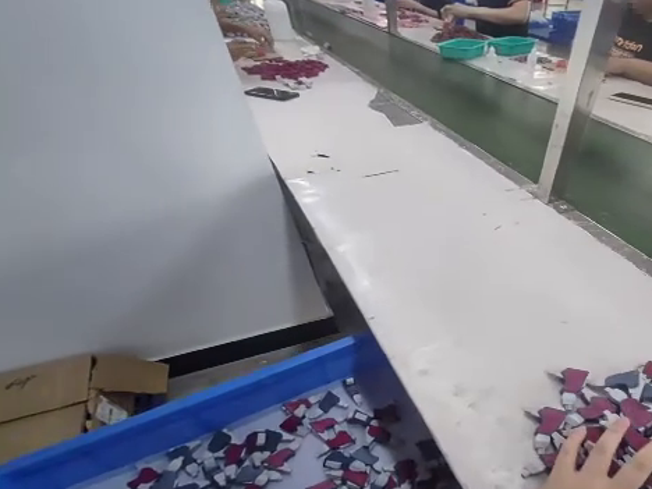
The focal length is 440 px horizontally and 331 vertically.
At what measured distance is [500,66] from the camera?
1.578m

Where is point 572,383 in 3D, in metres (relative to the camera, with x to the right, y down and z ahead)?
(0.259, 0.198, 0.400)

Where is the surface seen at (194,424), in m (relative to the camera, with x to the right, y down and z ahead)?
(-0.183, 0.346, 0.667)

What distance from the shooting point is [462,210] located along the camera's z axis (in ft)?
2.477

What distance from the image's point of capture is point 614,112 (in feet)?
3.552

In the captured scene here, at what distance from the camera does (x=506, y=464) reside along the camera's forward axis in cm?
35.2

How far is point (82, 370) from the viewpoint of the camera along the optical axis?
1272 mm

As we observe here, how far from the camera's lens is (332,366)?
68.6 cm

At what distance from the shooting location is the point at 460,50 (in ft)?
5.445

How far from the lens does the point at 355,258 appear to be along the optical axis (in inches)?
27.15

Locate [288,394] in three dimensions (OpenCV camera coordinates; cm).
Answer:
(-5.6, 31.5, 69.9)

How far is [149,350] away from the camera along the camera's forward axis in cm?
131.5
